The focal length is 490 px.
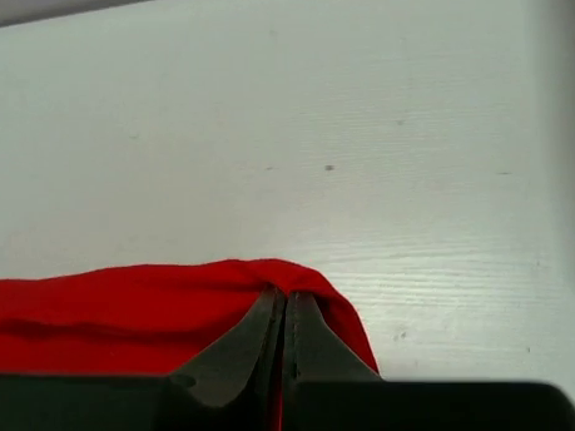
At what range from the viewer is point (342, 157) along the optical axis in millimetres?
436

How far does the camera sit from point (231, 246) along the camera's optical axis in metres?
0.44

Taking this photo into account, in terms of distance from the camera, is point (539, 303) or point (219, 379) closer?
point (219, 379)

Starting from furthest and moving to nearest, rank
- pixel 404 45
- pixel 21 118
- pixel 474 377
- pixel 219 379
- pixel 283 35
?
pixel 21 118, pixel 283 35, pixel 404 45, pixel 474 377, pixel 219 379

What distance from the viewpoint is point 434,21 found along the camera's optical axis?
0.45m

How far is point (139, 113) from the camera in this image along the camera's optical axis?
0.52m

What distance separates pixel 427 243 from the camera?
0.39 m

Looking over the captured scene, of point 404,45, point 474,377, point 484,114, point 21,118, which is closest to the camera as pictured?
point 474,377

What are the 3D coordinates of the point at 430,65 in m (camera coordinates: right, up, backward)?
(0.128, 0.134, -0.438)

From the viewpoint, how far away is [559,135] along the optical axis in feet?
1.27

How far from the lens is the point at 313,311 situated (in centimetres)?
11.5

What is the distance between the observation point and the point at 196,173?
474mm

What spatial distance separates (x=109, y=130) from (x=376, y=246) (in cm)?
30.5

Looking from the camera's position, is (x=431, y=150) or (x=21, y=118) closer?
(x=431, y=150)

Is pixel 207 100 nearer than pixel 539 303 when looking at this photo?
No

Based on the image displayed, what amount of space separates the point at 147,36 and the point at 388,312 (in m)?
0.39

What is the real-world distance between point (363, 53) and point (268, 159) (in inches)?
5.27

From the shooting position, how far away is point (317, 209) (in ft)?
1.40

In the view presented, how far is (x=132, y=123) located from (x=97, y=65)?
0.308 ft

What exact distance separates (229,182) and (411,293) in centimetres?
19.4

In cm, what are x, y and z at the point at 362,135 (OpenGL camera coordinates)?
(6.7, 7.0, -43.6)

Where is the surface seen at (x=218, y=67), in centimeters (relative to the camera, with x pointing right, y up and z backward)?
(-6.9, 14.9, -50.5)

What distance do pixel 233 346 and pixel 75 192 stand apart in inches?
18.35
